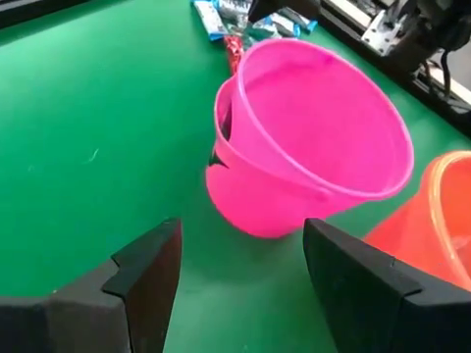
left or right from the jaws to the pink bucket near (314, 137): Right
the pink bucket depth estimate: 12.6 inches
